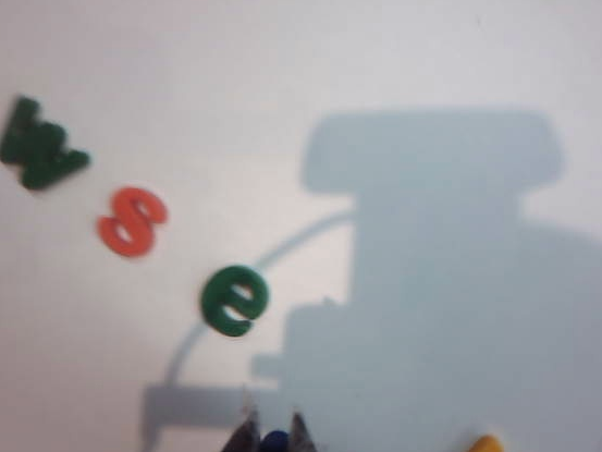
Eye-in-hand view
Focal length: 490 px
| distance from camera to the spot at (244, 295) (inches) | 6.9 |
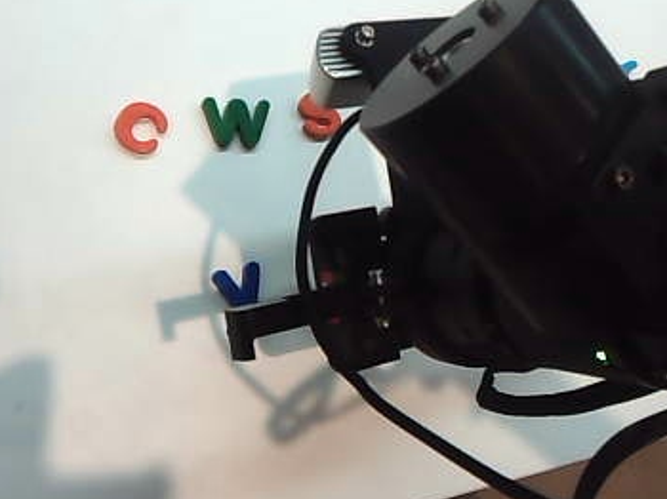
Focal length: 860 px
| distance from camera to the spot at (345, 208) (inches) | 17.3 |
